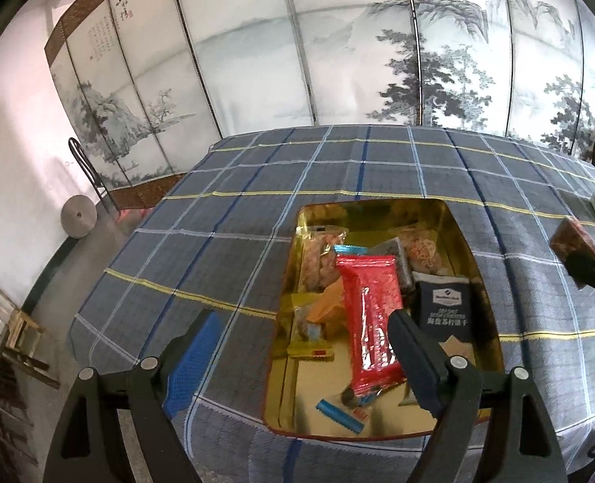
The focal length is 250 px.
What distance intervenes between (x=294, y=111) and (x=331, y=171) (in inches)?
31.85

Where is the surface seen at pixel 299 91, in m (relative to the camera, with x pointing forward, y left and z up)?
(0.989, -0.004, 0.694)

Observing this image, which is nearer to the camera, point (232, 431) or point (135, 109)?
point (232, 431)

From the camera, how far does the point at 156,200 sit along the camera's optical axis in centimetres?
170.2

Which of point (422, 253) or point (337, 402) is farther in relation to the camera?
point (422, 253)

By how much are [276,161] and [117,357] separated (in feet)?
1.54

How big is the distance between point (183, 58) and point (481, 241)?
1.38 metres

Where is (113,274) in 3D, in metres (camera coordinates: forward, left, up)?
(0.355, 0.336, -0.058)

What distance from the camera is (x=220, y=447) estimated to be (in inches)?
6.05

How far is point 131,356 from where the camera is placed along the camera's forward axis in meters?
0.23

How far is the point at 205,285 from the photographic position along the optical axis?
11.77 inches

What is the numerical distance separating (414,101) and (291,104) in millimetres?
566

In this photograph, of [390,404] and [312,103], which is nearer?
[390,404]

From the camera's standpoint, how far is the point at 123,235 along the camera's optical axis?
1769 mm

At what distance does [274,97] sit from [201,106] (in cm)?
39.8

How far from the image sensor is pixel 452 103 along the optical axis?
2.633ft

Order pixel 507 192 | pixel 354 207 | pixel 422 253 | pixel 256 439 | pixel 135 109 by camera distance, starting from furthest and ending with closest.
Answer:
1. pixel 135 109
2. pixel 507 192
3. pixel 354 207
4. pixel 422 253
5. pixel 256 439

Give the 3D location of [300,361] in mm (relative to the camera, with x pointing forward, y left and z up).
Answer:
(208, -3, -110)

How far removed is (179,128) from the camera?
120.8 cm

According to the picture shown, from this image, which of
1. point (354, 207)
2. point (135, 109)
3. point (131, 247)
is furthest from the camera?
point (135, 109)

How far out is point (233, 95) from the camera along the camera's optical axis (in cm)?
103.4

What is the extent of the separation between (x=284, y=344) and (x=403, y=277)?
121mm

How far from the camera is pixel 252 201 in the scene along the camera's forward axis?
41.5 cm
